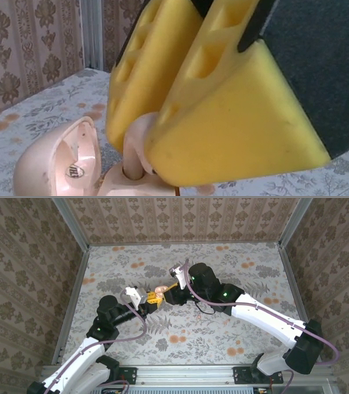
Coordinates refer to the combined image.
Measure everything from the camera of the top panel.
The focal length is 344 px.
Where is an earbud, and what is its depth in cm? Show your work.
Pixel: (140, 149)
Edges: (138, 180), (140, 116)
Size in pixels = √((140 - 138)² + (180 - 116)²) = 64 px
Physical size ≈ 1.7 cm
Depth = focal length × physical size / size in pixels = 344 × 1.7 / 64 = 9.1 cm
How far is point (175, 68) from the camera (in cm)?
11.8
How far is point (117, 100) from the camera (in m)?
0.12
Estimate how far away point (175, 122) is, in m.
0.08
